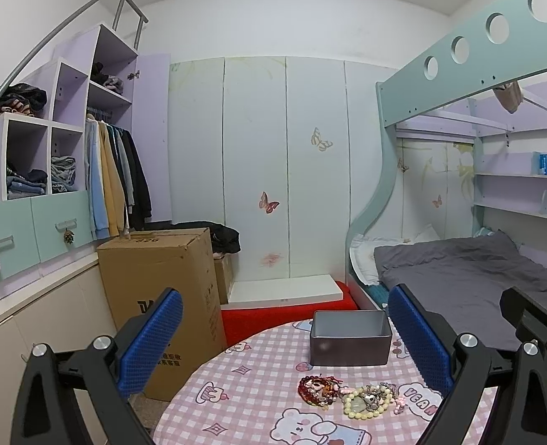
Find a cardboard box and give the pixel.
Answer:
(157, 289)

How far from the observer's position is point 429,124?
4.831ft

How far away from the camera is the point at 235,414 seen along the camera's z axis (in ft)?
0.993

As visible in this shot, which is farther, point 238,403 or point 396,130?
point 396,130

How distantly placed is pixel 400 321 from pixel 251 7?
79.79 inches

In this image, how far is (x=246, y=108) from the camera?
1.483 m

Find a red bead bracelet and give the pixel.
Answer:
(320,388)

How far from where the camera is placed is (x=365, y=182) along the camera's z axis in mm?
1580

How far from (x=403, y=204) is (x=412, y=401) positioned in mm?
1547

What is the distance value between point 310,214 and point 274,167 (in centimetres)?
36.5

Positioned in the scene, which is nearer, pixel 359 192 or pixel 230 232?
pixel 230 232

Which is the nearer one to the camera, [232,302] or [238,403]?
[238,403]

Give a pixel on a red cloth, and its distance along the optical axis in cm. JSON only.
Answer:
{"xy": [284, 313], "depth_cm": 131.4}

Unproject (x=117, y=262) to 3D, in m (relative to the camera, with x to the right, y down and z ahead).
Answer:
(-0.616, 0.161, 0.876)

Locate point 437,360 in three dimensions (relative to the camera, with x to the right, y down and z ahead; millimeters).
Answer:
(52, 45, 62)

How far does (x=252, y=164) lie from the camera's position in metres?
1.543

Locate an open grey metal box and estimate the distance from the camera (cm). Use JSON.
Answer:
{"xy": [351, 338], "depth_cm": 38.6}

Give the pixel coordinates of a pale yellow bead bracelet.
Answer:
[363, 406]

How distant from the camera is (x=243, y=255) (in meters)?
1.631

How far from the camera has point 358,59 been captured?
4.758 feet

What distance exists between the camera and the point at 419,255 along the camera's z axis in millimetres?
1315

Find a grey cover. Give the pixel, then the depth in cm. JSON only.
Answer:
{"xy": [472, 275], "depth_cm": 101.7}

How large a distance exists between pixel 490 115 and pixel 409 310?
217.0 cm
